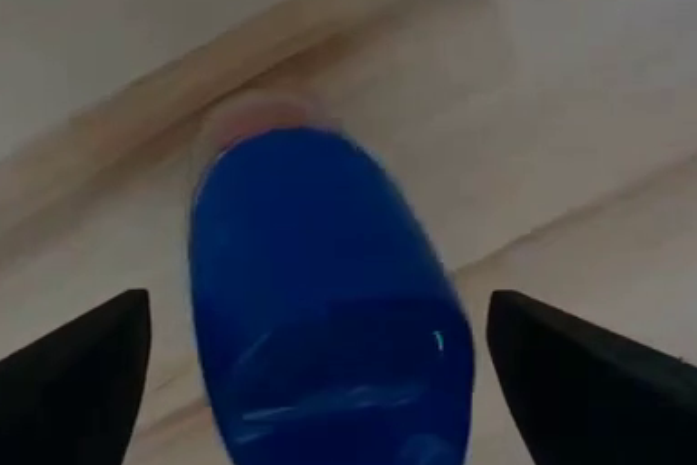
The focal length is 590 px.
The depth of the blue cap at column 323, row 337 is 76 mm.
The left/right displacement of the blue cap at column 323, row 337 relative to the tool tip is 4 mm left.
